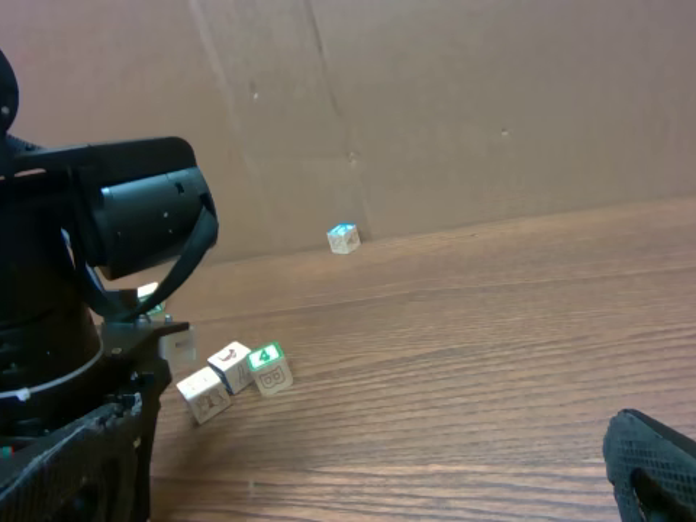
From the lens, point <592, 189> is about 550 mm away.
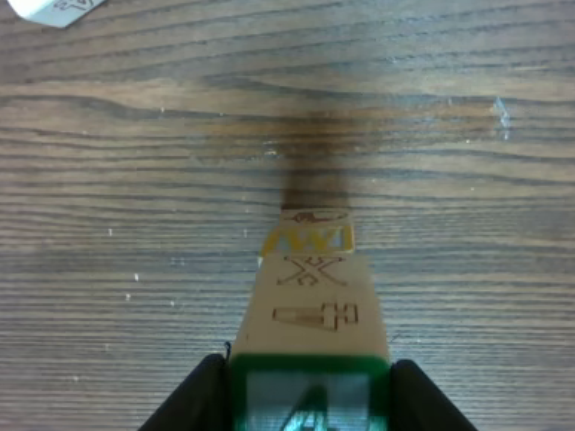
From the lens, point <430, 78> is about 187 mm away.
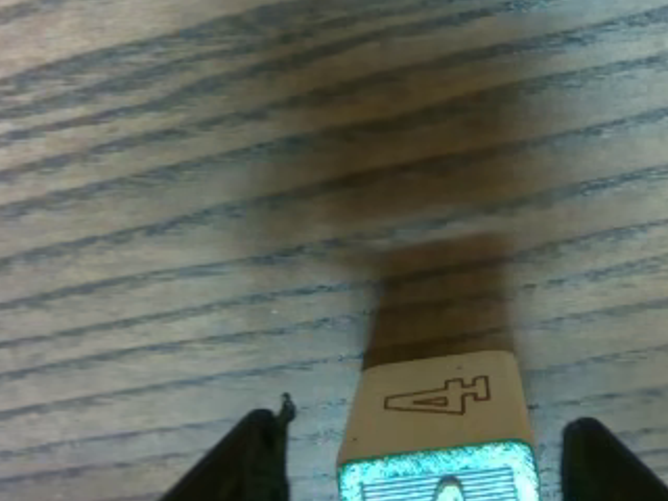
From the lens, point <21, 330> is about 140 mm away.
